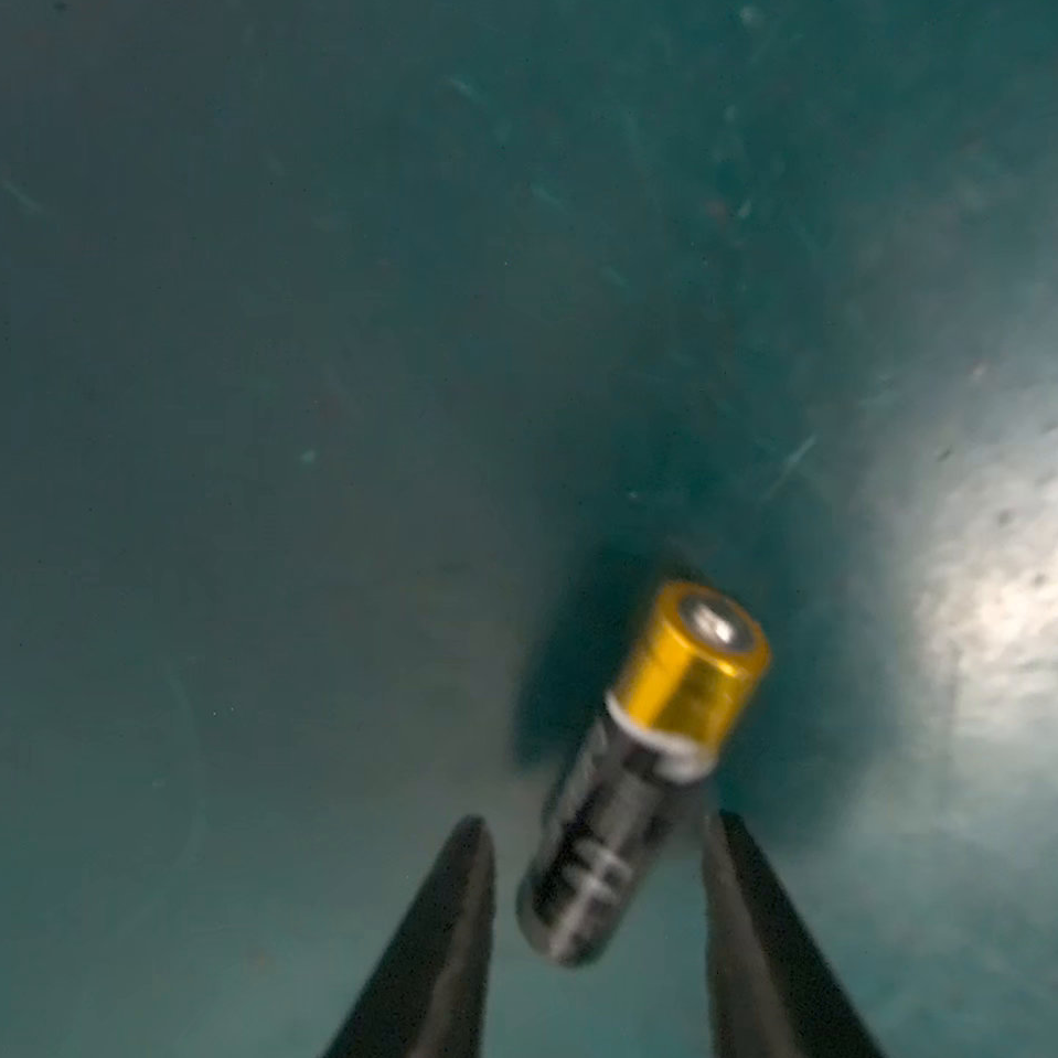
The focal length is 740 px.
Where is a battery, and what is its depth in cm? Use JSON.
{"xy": [695, 661], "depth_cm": 7.8}
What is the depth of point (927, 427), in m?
0.079
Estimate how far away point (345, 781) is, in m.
0.107
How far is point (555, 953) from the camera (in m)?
0.090
